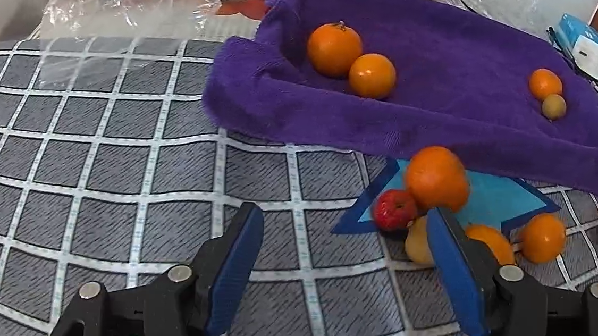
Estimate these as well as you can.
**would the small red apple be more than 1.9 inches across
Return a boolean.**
False

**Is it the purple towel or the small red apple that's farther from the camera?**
The purple towel.

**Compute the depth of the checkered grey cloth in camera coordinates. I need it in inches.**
Roughly 5.7 inches.

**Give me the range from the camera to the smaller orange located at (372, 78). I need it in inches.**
Roughly 8.7 inches.

